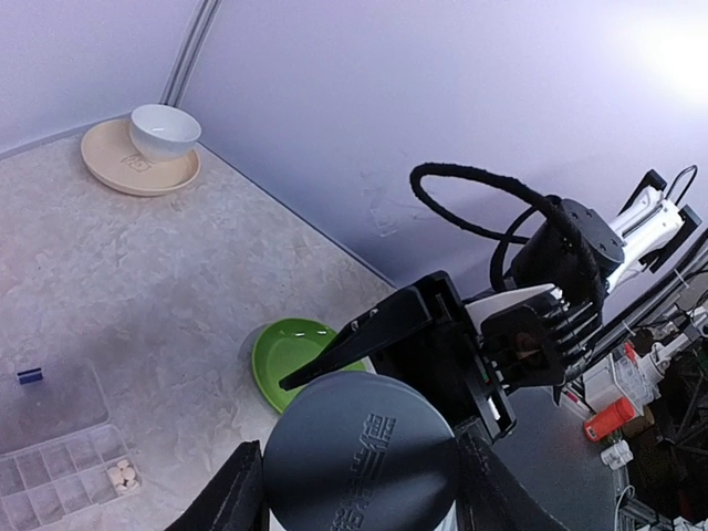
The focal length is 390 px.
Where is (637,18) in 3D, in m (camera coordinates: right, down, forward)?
(0.440, -0.386, 0.408)

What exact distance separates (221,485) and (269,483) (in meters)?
0.02

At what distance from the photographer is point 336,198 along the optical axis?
0.74 m

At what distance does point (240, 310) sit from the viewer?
0.47 meters

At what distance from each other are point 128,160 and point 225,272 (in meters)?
0.26

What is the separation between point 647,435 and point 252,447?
361.0 cm

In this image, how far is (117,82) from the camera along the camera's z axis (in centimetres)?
56.3

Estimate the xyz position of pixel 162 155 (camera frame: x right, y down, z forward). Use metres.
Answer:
(-0.300, -0.172, 0.541)

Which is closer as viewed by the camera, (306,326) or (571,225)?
(571,225)

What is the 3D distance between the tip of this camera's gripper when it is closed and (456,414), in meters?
0.11

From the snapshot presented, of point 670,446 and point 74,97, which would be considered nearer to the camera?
point 74,97

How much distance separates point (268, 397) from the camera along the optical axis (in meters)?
0.39

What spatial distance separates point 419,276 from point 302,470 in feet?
2.25

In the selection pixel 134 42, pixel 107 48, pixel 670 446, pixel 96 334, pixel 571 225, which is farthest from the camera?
pixel 670 446

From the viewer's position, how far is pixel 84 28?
41.1cm

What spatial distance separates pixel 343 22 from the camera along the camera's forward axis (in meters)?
0.58

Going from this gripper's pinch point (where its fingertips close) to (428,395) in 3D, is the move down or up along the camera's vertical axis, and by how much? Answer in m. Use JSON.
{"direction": "down", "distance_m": 0.020}

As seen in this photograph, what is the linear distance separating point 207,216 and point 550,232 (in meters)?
0.48

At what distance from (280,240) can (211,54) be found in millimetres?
430

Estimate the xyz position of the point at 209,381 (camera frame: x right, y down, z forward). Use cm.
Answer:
(-15.3, 12.1, 38.1)

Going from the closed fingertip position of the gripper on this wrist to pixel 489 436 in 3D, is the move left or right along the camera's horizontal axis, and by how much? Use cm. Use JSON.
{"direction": "right", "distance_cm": 6.7}

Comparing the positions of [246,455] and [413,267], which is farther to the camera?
[413,267]

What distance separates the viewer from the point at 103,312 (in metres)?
0.36

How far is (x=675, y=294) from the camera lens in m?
0.57

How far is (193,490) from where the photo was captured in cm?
29.0

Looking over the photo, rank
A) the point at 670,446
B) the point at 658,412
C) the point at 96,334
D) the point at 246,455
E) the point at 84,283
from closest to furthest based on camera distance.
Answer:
the point at 246,455
the point at 96,334
the point at 84,283
the point at 670,446
the point at 658,412

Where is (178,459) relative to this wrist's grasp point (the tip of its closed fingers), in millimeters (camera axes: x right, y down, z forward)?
(-163, 126, 209)
